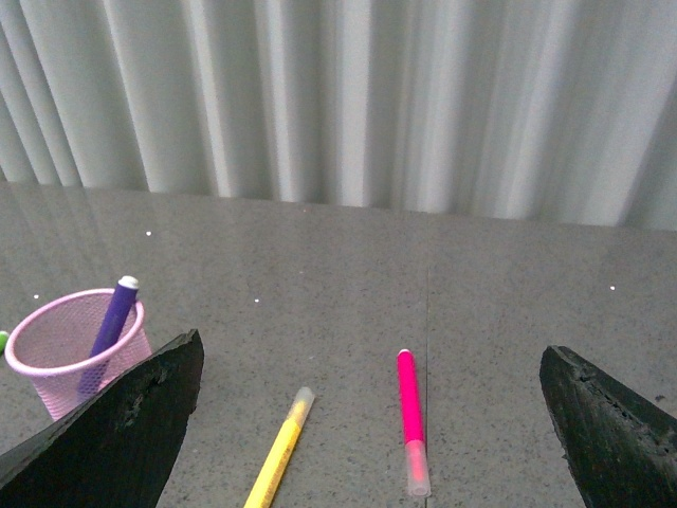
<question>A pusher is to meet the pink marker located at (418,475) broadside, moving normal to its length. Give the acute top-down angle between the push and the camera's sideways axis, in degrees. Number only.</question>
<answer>3</answer>
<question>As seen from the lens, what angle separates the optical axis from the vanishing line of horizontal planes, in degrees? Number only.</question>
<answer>31</answer>
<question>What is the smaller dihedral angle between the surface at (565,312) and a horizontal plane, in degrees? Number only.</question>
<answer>0</answer>
